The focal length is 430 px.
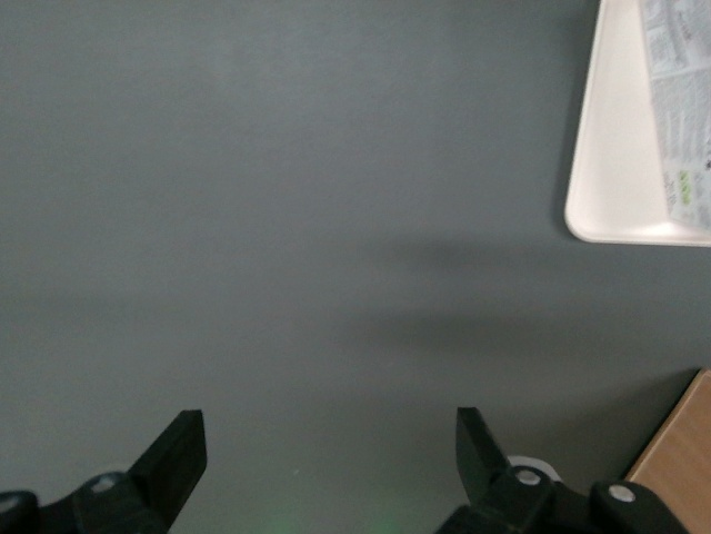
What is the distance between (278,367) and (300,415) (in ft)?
0.23

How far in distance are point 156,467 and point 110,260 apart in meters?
0.44

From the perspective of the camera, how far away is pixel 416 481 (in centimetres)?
55.3

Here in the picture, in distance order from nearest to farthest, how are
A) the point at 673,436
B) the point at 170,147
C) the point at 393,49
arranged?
the point at 393,49 < the point at 170,147 < the point at 673,436

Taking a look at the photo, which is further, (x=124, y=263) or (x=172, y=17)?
(x=124, y=263)

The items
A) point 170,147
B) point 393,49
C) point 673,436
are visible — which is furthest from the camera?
point 673,436

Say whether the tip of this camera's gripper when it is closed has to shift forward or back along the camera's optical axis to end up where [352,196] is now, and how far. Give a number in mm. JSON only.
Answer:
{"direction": "forward", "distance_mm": 287}

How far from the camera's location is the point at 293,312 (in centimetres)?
49.2

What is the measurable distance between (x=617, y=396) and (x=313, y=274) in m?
0.38

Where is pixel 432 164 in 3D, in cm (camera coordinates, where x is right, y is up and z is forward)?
(7.5, 11.0, 43.8)

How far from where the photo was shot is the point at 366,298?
1.584 feet

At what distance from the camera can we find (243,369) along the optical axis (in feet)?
1.70

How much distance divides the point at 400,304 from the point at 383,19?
0.936 ft

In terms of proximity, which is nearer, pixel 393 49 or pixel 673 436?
pixel 393 49

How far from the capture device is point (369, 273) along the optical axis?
474 mm

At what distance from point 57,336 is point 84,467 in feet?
0.63

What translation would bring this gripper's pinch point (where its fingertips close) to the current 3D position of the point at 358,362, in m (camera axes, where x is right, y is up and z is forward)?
(0.012, -0.052, 0.343)

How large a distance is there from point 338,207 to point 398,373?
0.21 m

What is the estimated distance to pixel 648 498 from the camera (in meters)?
0.09

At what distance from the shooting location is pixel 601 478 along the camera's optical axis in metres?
0.54

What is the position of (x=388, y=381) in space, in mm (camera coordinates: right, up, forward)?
(35, -128, 512)

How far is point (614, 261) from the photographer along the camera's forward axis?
455 mm

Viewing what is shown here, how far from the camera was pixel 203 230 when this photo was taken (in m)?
0.47

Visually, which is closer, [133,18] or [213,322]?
[133,18]

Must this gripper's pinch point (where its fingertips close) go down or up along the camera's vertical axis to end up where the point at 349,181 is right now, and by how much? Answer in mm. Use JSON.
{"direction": "up", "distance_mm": 146}

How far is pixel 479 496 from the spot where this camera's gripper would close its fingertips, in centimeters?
6.7

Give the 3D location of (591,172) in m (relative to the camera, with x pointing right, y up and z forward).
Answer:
(0.233, 0.100, 0.428)
